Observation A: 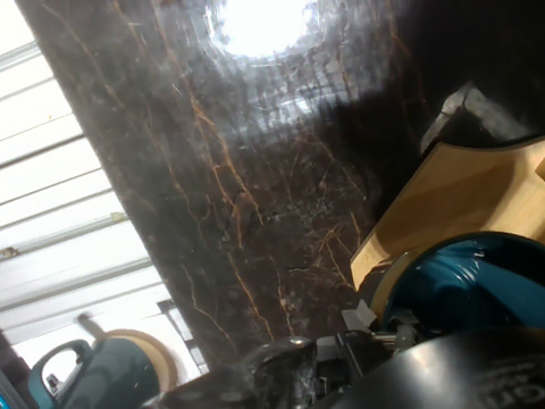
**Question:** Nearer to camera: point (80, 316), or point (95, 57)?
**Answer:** Pretty sure it's point (95, 57).

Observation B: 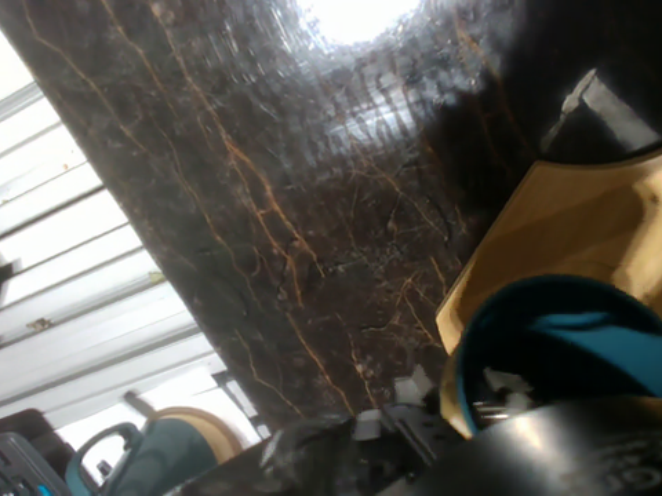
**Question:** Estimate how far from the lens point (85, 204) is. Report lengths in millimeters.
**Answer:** Depth: 410 mm.

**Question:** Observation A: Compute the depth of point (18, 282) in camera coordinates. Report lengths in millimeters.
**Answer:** About 454 mm.

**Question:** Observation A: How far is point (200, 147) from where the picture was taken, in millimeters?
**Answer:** It's about 386 mm away.

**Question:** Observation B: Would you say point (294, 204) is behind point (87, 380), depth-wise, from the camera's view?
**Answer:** No

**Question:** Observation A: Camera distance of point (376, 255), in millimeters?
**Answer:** Around 400 mm.

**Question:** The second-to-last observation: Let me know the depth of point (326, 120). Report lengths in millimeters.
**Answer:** 368 mm or so.

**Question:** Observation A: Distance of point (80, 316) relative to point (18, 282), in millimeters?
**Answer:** approx 59 mm

